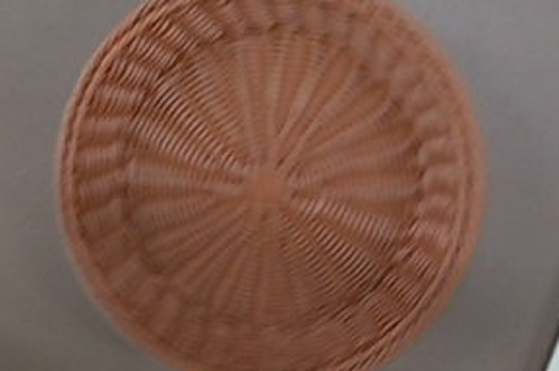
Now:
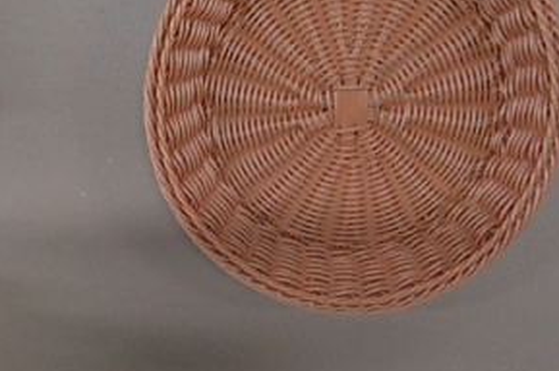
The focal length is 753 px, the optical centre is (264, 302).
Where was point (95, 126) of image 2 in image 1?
[17, 135]
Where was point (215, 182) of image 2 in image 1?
[119, 222]
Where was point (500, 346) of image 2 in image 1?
out of view
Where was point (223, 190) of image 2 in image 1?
[125, 231]
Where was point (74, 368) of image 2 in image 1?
out of view
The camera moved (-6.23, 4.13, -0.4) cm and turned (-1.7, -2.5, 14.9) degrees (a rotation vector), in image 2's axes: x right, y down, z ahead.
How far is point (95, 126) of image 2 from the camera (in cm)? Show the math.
In image 1: (17, 135)
Lens distortion: small
With the camera's turn undone = (17, 135) rotated by (1.7, 2.5, -14.9) degrees = (14, 179)
Shift in x = 14 - 95 = -81 px
Pixels from centre = 14 - 264 = -250 px
Depth = (focal length × move right - pixels from centre × move ahead) / shift = (753 × (-6.23) - (-250) × (-0.4)) / (-81) = (-4691.19 - 100) / (-81) = -4791.19 / (-81) = 59.2 cm
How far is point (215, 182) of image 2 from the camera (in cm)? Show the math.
In image 1: (119, 222)
Lens distortion: small
With the camera's turn undone = (119, 222) rotated by (1.7, 2.5, -14.9) degrees = (134, 236)
Shift in x = 134 - 215 = -81 px
Pixels from centre = 134 - 264 = -130 px
Depth = (focal length × move right - pixels from centre × move ahead) / shift = (753 × (-6.23) - (-130) × (-0.4)) / (-81) = (-4691.19 - 52) / (-81) = -4743.19 / (-81) = 58.6 cm
